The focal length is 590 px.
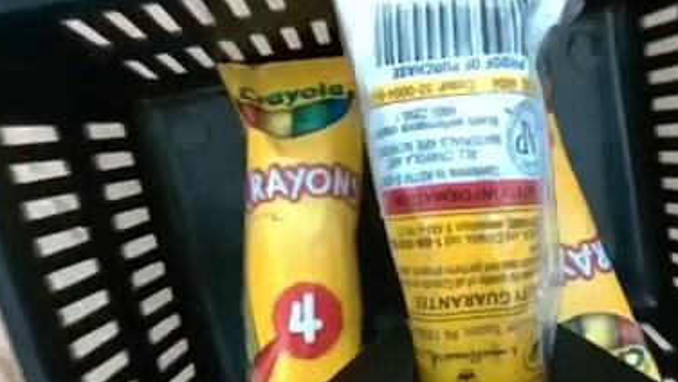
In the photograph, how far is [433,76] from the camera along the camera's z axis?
0.082m

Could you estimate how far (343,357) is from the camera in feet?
0.398

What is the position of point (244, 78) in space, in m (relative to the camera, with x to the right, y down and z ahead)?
(-0.020, -0.024, 0.133)

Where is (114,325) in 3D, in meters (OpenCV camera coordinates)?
(-0.050, 0.031, 0.138)

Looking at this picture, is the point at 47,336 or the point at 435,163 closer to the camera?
the point at 435,163

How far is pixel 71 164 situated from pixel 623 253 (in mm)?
141

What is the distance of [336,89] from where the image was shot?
0.130 m

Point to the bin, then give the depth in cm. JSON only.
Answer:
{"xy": [206, 182], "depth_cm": 16.0}

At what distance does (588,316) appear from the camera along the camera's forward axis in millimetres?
114

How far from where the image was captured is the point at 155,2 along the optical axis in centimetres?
10.9

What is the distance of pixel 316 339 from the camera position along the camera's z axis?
12.1 centimetres

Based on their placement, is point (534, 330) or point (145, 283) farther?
point (145, 283)

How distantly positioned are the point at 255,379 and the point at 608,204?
105mm

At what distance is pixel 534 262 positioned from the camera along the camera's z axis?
82 mm

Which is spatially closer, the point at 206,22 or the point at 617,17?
the point at 206,22

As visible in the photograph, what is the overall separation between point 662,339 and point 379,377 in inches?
4.46

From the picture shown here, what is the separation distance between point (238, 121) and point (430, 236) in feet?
0.289

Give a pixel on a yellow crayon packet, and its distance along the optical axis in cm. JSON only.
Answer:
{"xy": [480, 220], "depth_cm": 8.0}

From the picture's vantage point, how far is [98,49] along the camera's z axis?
12.3 cm
